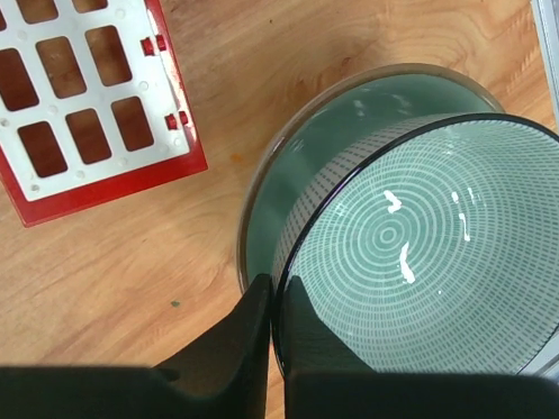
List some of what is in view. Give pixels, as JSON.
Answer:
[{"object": "metal rail", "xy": [558, 79]}, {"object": "green ring-patterned bowl", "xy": [439, 242]}, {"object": "white window grid", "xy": [51, 79]}, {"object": "pale green bowl", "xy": [310, 152]}]

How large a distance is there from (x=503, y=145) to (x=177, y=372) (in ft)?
0.397

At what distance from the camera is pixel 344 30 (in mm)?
208

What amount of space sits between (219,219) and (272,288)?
93mm

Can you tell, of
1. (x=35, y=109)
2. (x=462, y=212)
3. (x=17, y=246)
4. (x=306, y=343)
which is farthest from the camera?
(x=17, y=246)

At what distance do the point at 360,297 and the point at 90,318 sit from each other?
0.392 ft

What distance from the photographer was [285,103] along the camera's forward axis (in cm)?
21.0

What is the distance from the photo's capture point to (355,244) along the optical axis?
17.3 cm

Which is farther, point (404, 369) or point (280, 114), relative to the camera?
point (280, 114)

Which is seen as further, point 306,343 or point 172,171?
point 172,171

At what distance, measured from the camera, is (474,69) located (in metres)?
0.237

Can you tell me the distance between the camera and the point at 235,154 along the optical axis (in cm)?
21.0

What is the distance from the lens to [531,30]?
240 mm

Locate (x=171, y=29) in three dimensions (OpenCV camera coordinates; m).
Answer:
(-0.040, -0.068, 0.185)

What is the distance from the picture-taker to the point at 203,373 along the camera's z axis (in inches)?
2.94

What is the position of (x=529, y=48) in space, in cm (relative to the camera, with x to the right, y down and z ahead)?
(12.8, -8.3, 24.4)

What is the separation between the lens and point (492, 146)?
0.493 ft
